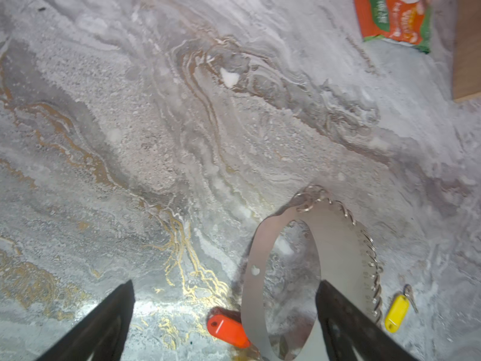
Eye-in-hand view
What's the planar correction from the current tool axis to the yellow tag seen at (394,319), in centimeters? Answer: The gripper should go 22.6 cm to the right and 18.8 cm down.
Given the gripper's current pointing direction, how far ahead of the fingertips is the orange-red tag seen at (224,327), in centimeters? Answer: Still 5.2 cm.
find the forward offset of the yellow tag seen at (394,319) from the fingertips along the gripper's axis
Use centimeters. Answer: 9.6 cm from the fingertips.
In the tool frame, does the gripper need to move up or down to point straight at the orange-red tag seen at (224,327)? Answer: You'd move down.
